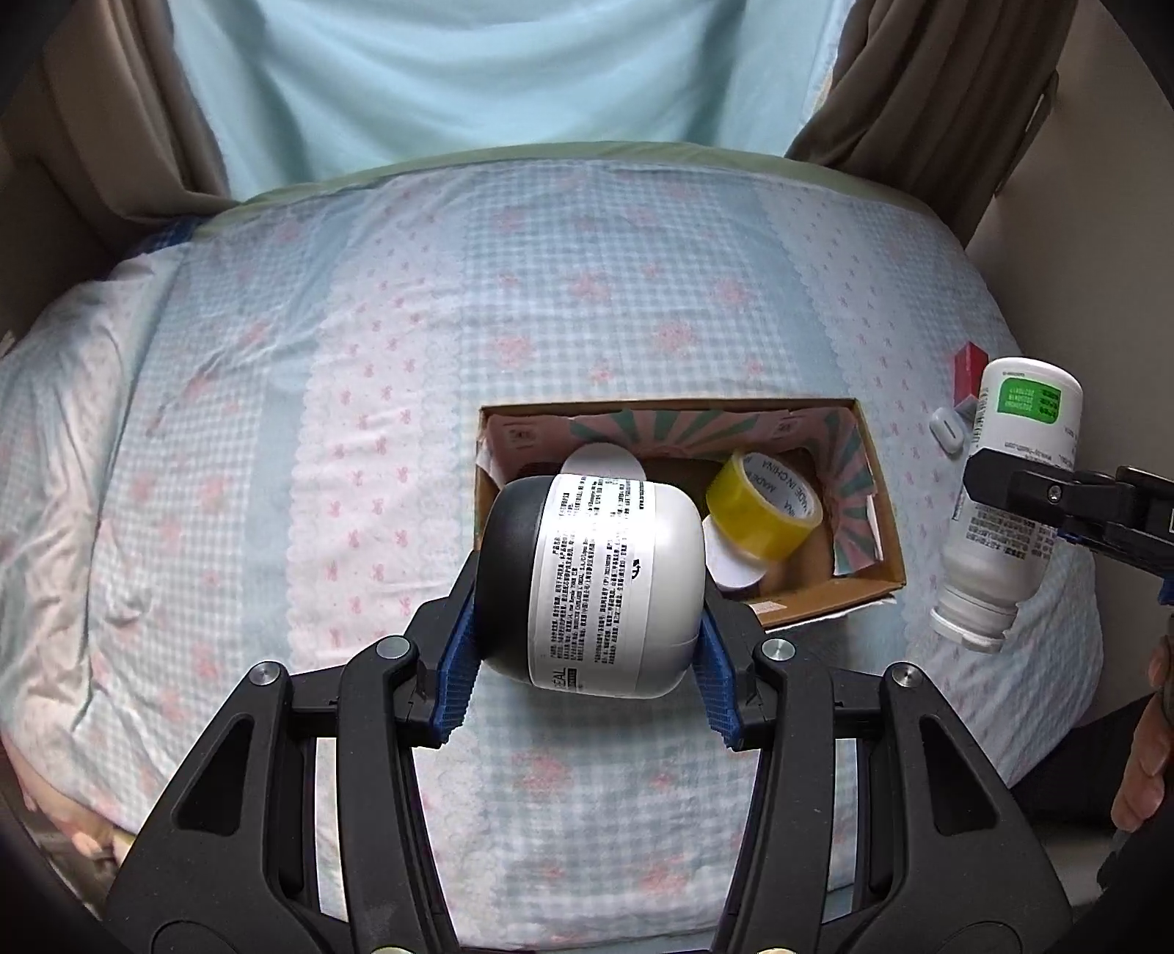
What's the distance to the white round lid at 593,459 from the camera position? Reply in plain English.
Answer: 35.6 cm.
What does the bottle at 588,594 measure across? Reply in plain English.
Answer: 4.7 cm wide.
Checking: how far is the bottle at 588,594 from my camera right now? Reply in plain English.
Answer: About 8.4 cm.
